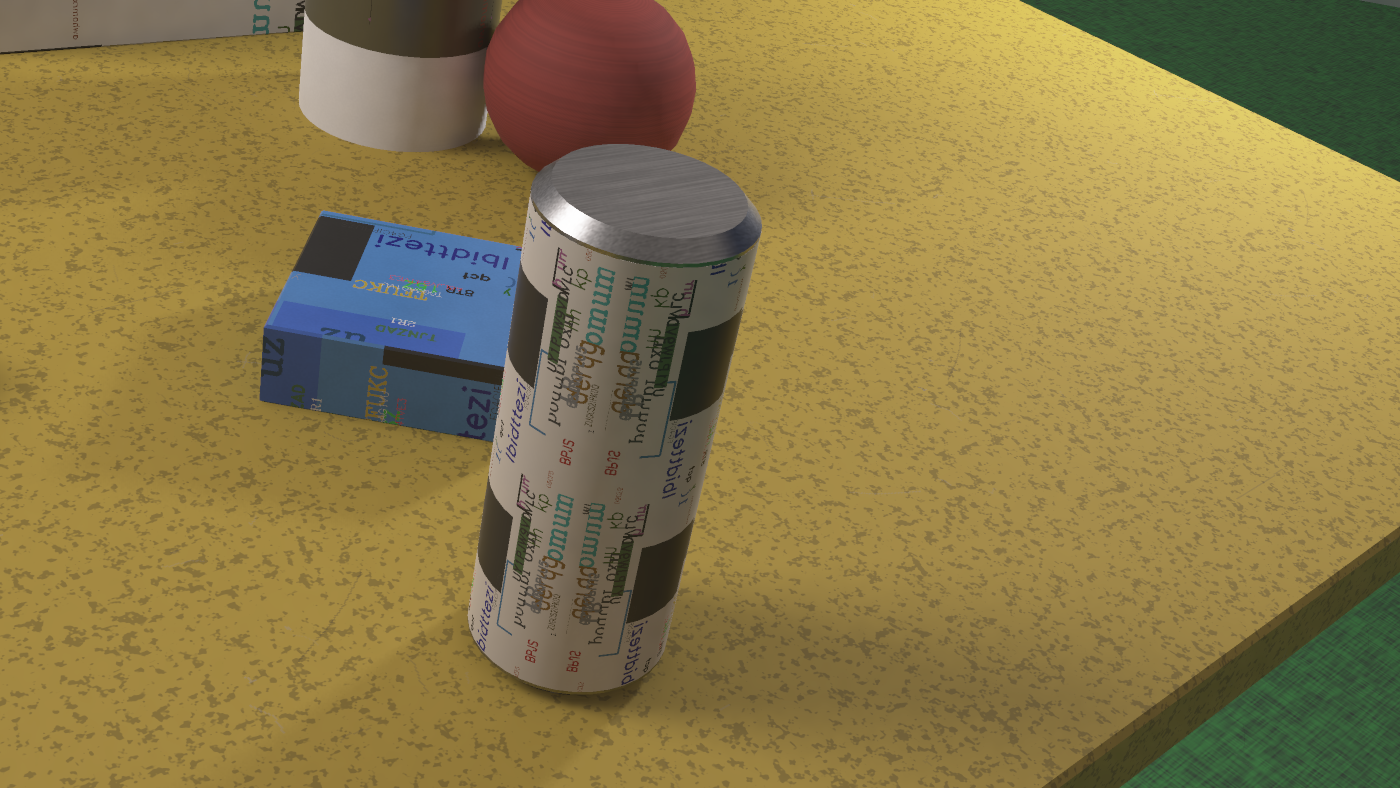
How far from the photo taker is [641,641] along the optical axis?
17.30 inches

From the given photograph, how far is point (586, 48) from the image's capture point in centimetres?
63.8

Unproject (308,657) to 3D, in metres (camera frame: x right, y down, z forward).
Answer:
(-0.099, 0.066, 0.439)

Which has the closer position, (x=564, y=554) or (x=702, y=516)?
(x=564, y=554)

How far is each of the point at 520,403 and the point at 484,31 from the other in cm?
31.0

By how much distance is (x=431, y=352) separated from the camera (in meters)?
0.516

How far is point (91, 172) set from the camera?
62.4 cm

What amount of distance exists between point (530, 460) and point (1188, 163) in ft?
1.687

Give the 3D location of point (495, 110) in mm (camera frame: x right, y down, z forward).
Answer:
(-78, -108, 662)

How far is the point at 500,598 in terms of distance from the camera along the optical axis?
0.433m

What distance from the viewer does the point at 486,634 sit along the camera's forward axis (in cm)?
44.2

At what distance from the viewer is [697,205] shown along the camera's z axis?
0.390m

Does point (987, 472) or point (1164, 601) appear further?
point (987, 472)

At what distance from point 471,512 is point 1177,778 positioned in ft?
4.261

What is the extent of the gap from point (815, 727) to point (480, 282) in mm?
189

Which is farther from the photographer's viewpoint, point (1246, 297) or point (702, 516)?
point (1246, 297)

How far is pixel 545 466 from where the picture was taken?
40.6cm
